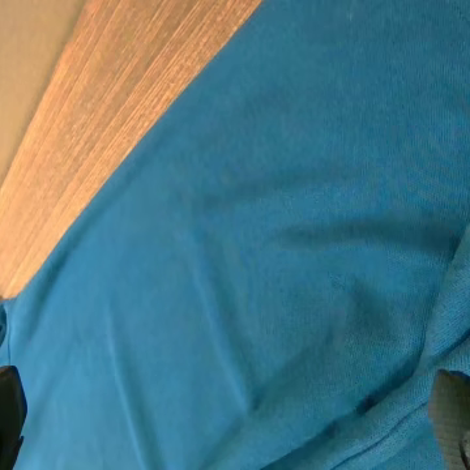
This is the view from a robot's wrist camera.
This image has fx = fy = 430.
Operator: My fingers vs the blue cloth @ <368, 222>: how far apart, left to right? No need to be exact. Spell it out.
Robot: sixty-three millimetres to the right
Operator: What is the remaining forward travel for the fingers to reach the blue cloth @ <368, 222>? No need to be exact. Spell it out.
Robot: one hundred fifteen millimetres
